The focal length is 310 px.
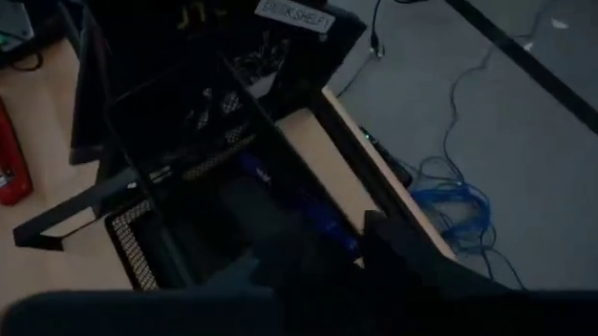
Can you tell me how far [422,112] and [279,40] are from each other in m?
1.059

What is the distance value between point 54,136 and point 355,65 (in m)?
1.056

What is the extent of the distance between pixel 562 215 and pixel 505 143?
287 mm

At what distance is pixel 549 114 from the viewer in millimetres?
1111

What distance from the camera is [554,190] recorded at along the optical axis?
3.373 ft

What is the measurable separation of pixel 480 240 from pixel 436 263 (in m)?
1.108

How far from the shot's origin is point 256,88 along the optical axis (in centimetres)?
25.9

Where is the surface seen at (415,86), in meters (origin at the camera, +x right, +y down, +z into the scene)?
(0.446, -0.314, 1.190)

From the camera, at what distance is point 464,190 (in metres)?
1.053

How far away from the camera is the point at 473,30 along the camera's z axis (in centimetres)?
125.1

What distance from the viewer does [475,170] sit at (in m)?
1.070

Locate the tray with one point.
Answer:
(176,196)

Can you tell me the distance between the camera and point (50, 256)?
36.9 centimetres

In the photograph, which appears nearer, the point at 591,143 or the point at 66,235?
the point at 66,235

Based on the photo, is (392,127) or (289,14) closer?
(289,14)

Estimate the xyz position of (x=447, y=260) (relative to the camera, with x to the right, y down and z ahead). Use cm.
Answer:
(3.3, 2.1, 6.9)

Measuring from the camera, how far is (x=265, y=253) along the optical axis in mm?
73

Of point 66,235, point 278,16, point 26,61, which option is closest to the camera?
point 278,16
